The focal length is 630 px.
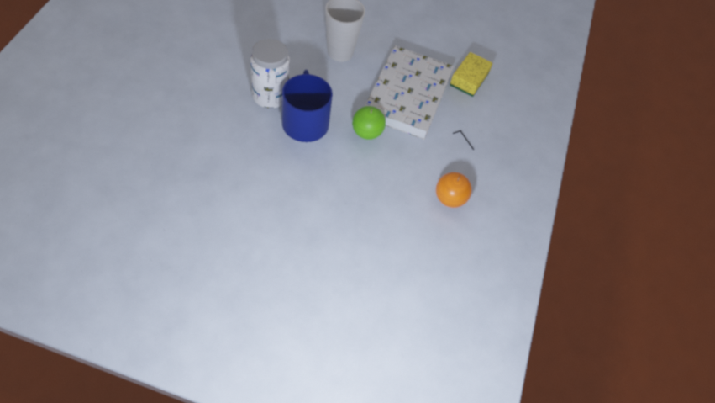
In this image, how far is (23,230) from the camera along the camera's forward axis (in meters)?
1.02

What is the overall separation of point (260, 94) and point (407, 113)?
0.28 meters

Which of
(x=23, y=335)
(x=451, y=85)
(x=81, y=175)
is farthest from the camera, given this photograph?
(x=451, y=85)

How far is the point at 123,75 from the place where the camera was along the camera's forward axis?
1.22 m

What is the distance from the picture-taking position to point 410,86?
1.25m

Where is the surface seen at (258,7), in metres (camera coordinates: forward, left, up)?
(1.365, 0.216, 0.423)

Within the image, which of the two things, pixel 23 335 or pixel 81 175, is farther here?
pixel 81 175

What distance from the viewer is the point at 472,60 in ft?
4.28

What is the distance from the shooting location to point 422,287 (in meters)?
1.05

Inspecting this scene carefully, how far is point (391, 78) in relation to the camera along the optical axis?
1259 mm

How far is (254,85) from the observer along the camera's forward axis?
1177 millimetres

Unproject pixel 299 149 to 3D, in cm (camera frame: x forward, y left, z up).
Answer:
(117.1, 10.9, 9.8)

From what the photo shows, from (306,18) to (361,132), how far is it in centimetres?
35.3

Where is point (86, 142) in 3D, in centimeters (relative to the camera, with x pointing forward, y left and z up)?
(112.6, 49.0, 10.6)

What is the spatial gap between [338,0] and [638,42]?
1.82 meters

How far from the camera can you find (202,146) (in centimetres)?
115.0

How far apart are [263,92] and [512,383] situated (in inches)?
26.47

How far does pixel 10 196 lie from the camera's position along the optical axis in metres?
1.05

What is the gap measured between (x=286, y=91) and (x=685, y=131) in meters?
1.81

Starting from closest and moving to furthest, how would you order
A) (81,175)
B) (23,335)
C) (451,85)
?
1. (23,335)
2. (81,175)
3. (451,85)

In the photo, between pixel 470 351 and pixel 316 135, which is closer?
pixel 470 351

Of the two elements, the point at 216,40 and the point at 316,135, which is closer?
the point at 316,135

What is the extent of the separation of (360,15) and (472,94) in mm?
277
